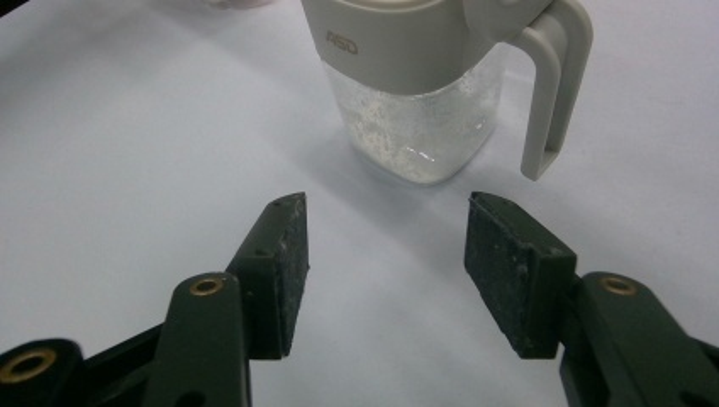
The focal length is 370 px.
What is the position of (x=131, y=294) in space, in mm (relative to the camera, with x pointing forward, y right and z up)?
(201, -125, -50)

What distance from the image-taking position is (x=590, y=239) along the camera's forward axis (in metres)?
0.16

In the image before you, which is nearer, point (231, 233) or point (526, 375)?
point (526, 375)

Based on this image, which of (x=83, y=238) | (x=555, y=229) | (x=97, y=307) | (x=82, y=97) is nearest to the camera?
(x=555, y=229)

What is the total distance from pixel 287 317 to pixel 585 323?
5.6 centimetres

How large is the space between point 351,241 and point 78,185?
20.5cm

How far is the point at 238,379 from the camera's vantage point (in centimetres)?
4.9

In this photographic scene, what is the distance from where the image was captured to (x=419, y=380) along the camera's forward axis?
0.15 meters

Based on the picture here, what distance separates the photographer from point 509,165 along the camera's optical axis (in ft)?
0.62

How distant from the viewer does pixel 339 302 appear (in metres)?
0.17

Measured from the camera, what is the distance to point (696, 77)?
0.19 metres

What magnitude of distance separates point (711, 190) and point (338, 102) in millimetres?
174

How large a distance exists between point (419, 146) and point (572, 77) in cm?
6.4

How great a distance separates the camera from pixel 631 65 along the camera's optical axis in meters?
0.20

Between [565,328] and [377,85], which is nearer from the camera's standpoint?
[565,328]

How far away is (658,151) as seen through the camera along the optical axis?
177 mm

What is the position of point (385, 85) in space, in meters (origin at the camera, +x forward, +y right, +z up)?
(0.140, 0.010, 0.045)

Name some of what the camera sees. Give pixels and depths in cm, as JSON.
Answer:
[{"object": "looped handle", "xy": [548, 94], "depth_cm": 12.7}]
